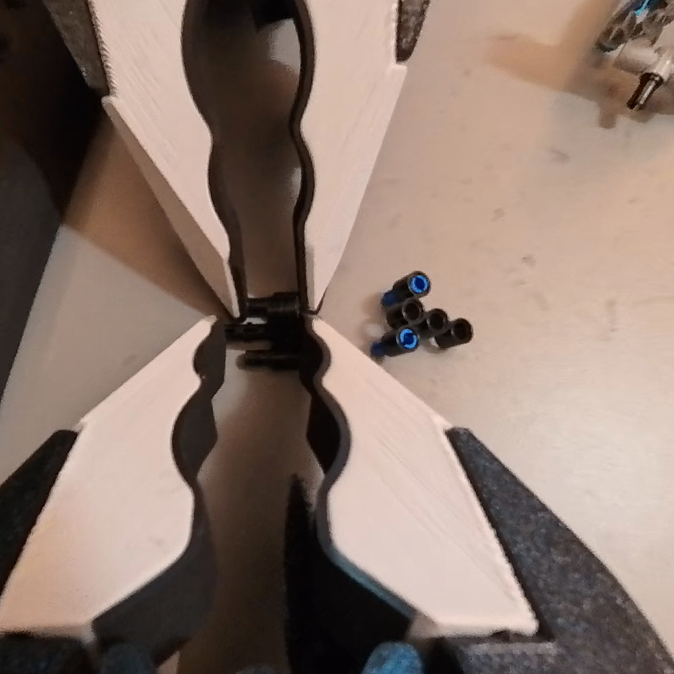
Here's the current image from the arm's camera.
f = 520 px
[request] Is the surface at (235, 226) at a shallower depth than the surface at (124, 247)?
[reply] Yes.
[request] I'd like the distance from the camera to the surface at (154, 177). No need to be exact.
[reply] The estimated depth of the surface at (154, 177) from the camera is 127 mm.
[request] is the camera less than 420 mm away from the surface at (538, 62)
[reply] Yes.
[request] Camera distance of the surface at (98, 485)? No need to be exact.
[reply] By my estimate, the surface at (98, 485) is 76 mm from the camera.
[request] What is the depth value of the surface at (327, 560)? No need to be exact.
[reply] The depth at the surface at (327, 560) is 69 mm.
[request] what depth is the surface at (632, 504) at
No need to be exact.
[reply] From the lens, the surface at (632, 504) is about 147 mm away.
